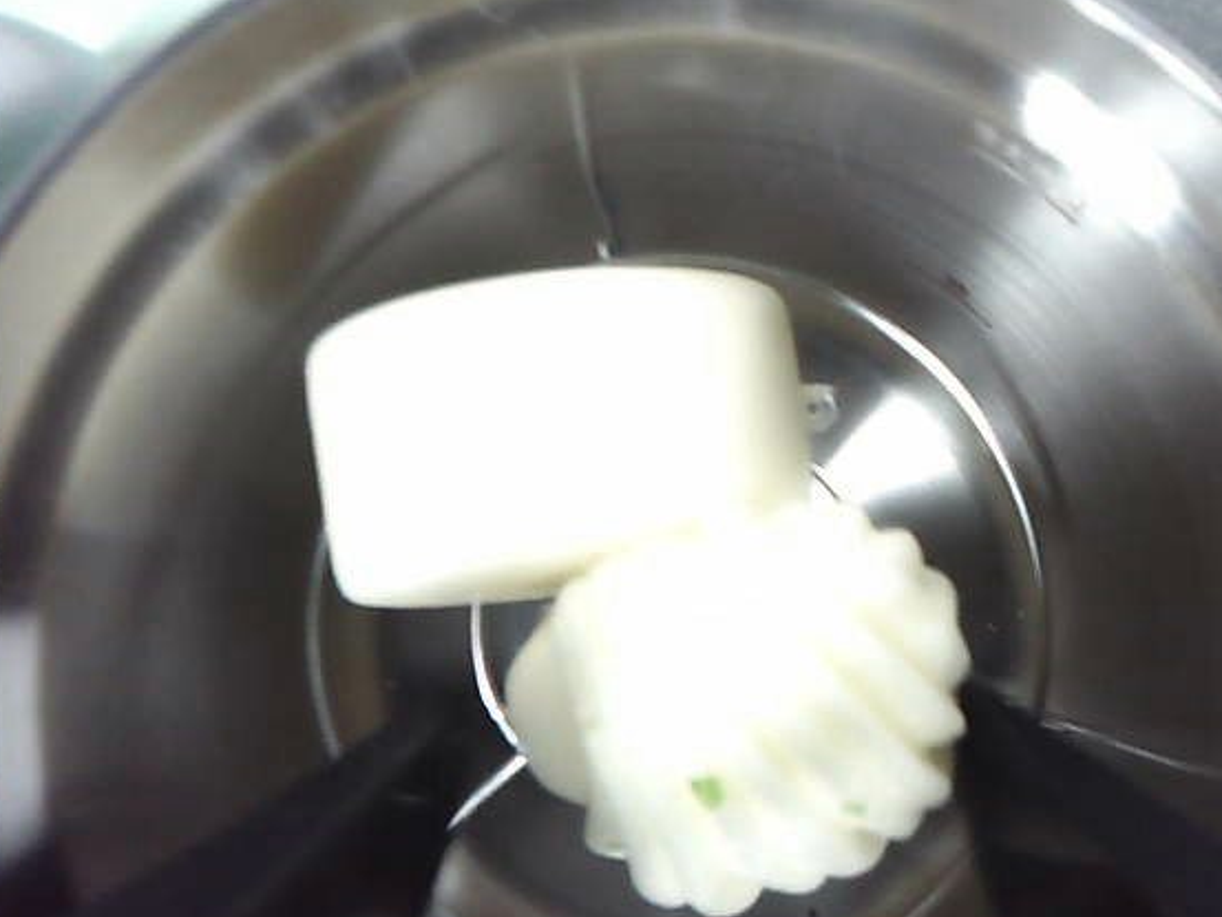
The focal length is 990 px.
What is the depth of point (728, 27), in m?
0.107
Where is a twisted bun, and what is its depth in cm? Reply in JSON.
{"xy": [745, 703], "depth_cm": 9.7}
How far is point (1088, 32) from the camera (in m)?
0.096
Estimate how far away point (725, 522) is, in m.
0.105
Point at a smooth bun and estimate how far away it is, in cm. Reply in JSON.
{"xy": [546, 427], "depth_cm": 10.5}
